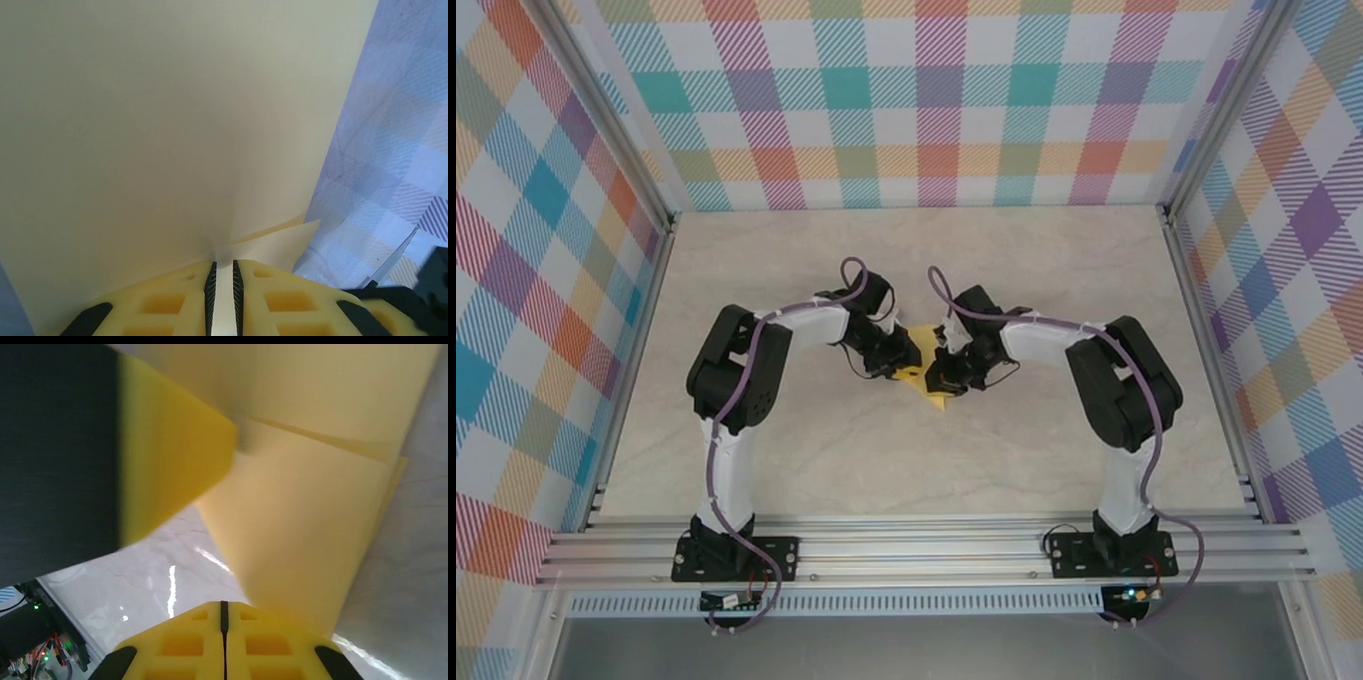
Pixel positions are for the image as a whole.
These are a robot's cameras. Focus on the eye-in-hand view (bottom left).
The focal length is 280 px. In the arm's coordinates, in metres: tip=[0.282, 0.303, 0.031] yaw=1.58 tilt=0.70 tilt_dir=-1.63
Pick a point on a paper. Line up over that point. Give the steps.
Paper: pixel (315, 519)
Where the gripper would land: (252, 591)
Offset right in the image ≈ 0.019 m
Offset up in the image ≈ 0.035 m
Image right, in the arm's axes = (cos(yaw), sin(yaw)) = (cos(1.58), sin(1.58)) = (-0.009, 1.000)
Image up, in the arm's axes = (-sin(yaw), cos(yaw)) = (-1.000, -0.009)
Move = offset right * image right + offset up * image up = 0.019 * (-0.009, 1.000) + 0.035 * (-1.000, -0.009) = (-0.035, 0.019) m
New position = tip + move = (0.282, 0.303) + (-0.035, 0.019) = (0.247, 0.322) m
Distance to move = sqrt((-0.035)^2 + 0.019^2) = 0.040 m
Lined up already (within 0.02 m)? 0.040 >= 0.02, so no
